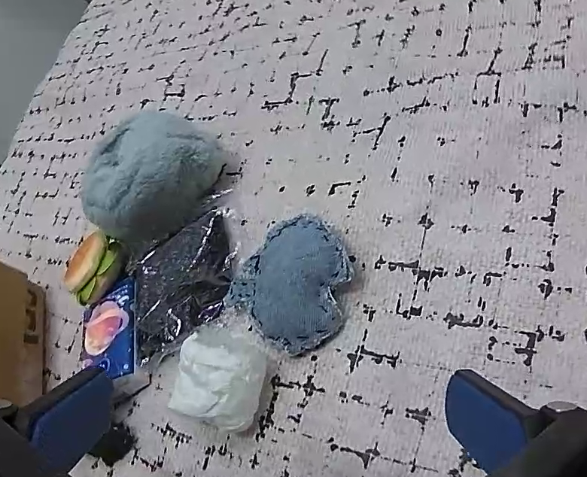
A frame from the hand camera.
is pixel (482, 204) behind pixel (137, 70) depth-wise -> No
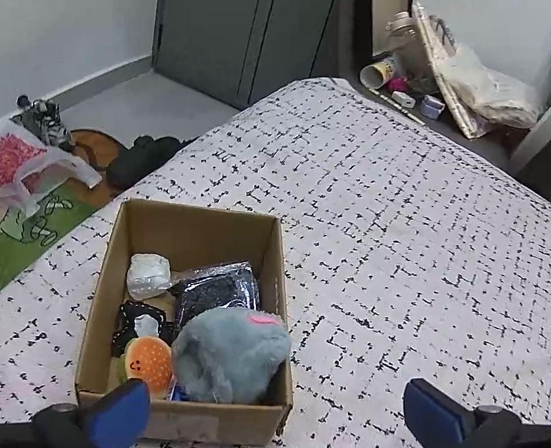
is pixel (535, 402) behind pixel (9, 125) depth-wise -> No
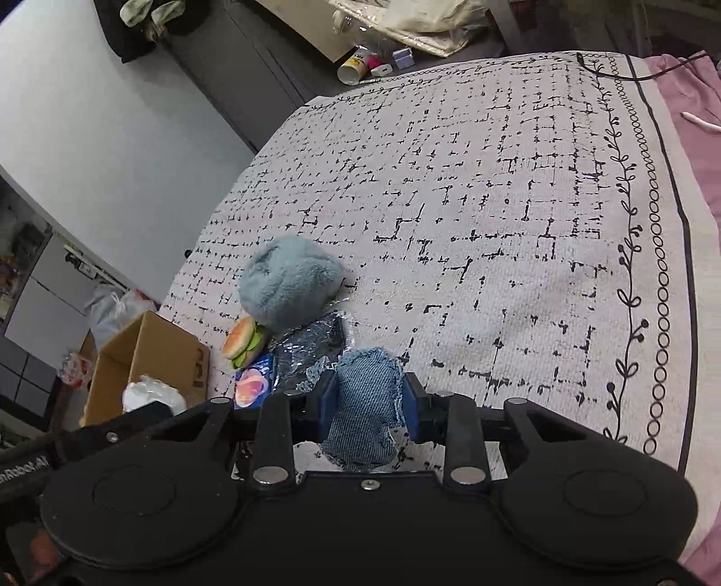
is pixel (482, 254) behind pixel (111, 252) depth-wise -> No
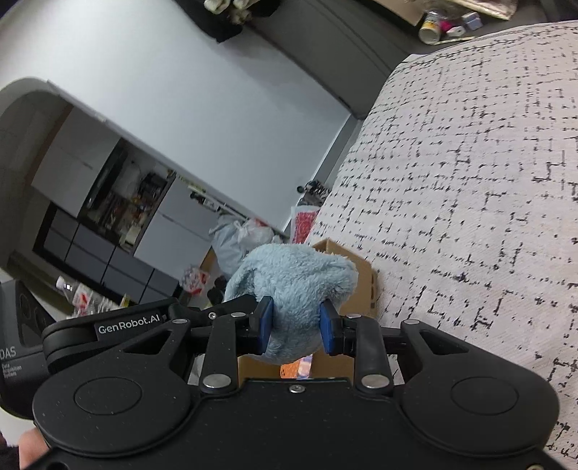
is pixel (510, 270) behind pixel (440, 278) depth-wise -> No
